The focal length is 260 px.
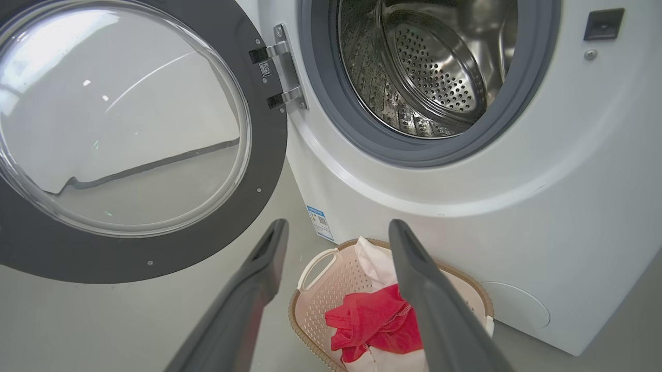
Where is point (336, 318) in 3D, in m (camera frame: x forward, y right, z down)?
(0.435, 0.011, 0.190)

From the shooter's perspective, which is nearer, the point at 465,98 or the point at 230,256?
the point at 465,98

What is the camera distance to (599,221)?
0.825 feet

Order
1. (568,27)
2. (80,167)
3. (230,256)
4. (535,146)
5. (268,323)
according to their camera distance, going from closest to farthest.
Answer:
(568,27), (535,146), (80,167), (268,323), (230,256)

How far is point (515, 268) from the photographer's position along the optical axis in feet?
1.17

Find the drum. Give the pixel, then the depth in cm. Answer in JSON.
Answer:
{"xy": [439, 77], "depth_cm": 64.5}

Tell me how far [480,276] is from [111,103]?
614 millimetres

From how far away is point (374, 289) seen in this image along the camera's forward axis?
1.747ft

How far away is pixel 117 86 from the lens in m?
0.34

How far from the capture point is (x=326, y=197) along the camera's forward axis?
1.948 feet

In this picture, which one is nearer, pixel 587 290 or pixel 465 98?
pixel 587 290

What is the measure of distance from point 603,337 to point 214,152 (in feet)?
2.40

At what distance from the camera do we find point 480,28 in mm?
530

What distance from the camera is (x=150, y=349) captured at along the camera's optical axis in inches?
24.12

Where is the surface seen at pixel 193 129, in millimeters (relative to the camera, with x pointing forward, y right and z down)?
(410, -224, -128)

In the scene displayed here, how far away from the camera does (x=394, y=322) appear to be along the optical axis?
40.9cm

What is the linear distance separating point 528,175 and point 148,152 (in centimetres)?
52.1

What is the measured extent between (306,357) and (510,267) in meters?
0.41
